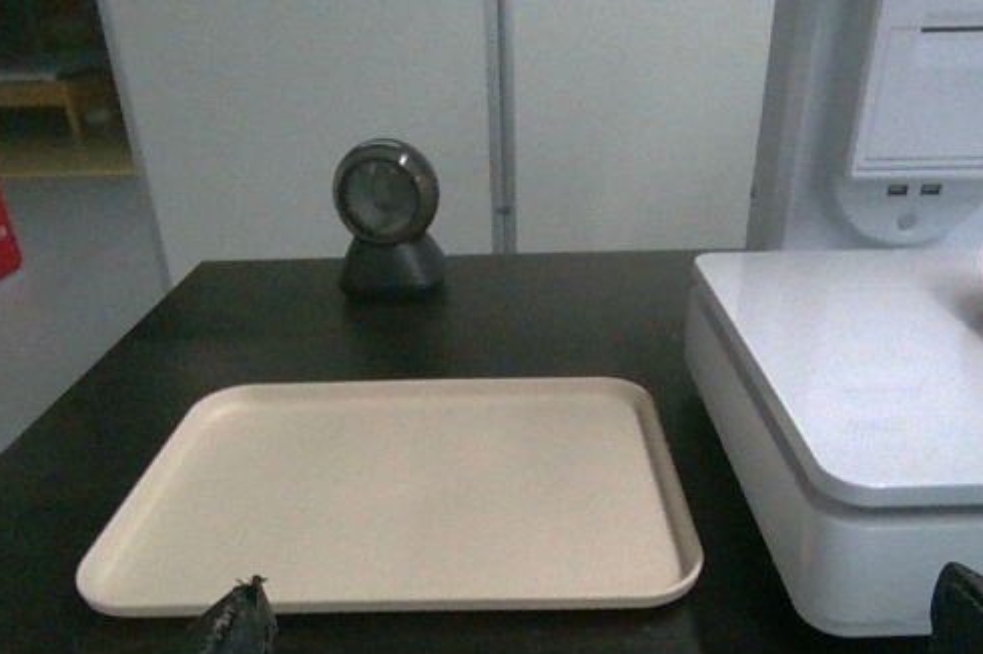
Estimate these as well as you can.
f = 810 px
Query: Determine whether the beige tray at (x=388, y=496) is within 70 cm of the end-effector fingertips. True or false?
Result: True.
